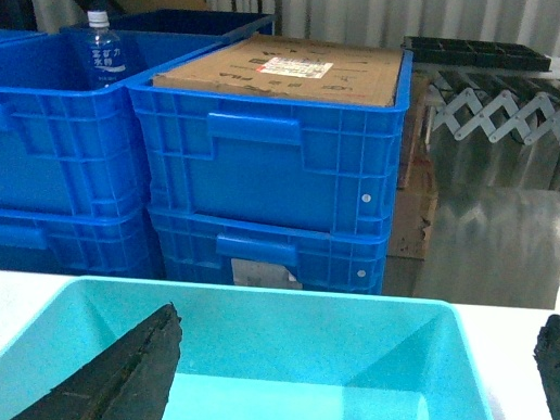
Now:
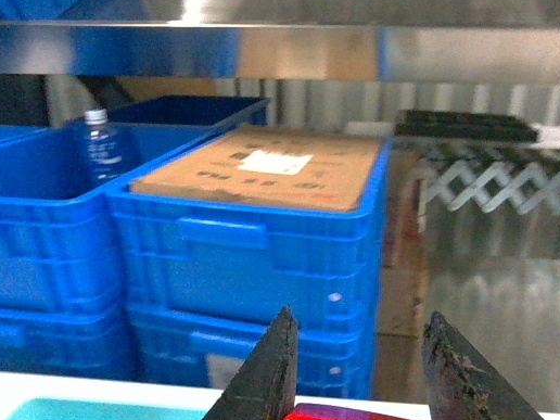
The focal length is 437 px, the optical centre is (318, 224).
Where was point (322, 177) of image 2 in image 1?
[349, 81]
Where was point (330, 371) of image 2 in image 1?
[358, 274]
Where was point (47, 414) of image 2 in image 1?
[93, 294]
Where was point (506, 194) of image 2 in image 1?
[513, 124]
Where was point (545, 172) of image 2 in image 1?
[553, 102]
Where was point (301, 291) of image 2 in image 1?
[332, 192]
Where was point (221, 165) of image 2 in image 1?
[241, 68]
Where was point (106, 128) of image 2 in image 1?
[109, 33]
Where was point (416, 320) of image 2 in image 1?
[424, 243]
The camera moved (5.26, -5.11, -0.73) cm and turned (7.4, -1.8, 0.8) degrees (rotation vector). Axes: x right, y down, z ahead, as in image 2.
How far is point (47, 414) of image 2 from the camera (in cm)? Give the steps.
Same point in image 1: (93, 294)
Lens distortion: small
With the camera's turn undone = (93, 294) rotated by (-7.4, 1.8, -0.8) degrees = (105, 355)
Parallax in y = 355 - 414 = -59 px
Pixels from centre = 355 - 224 = 131 px
Depth = (focal length × move down - pixels from centre × move ahead) / parallax = (437 × (-5.11) - 131 × (-0.73)) / (-59) = (-2233.07 - (-95.63)) / (-59) = -2137.44 / (-59) = 36.2 cm
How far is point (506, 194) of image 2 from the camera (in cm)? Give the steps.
Same point in image 1: (513, 124)
Lens distortion: small
With the camera's turn undone = (513, 124) rotated by (-7.4, 1.8, -0.8) degrees = (524, 178)
Parallax in x = 524 - 506 = 18 px
Pixels from centre = 524 - 318 = 206 px
Depth = (focal length × move right - pixels from centre × move ahead) / parallax = (437 × 5.26 - 206 × (-0.73)) / 18 = (2298.62 - (-150.38)) / 18 = 2449 / 18 = 136.1 cm
